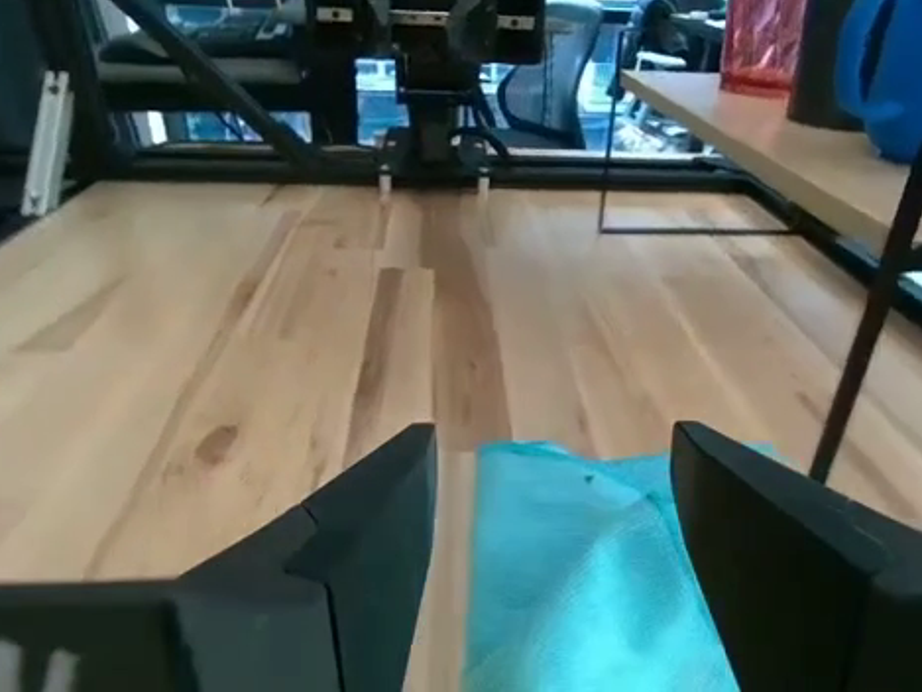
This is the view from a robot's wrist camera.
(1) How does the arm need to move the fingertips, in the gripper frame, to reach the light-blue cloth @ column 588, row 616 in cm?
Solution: 2.4 centimetres right, 13.0 centimetres down, 9.6 centimetres forward.
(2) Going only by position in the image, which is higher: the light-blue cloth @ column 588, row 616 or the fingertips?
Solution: The fingertips.
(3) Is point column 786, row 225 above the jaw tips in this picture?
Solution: Yes.
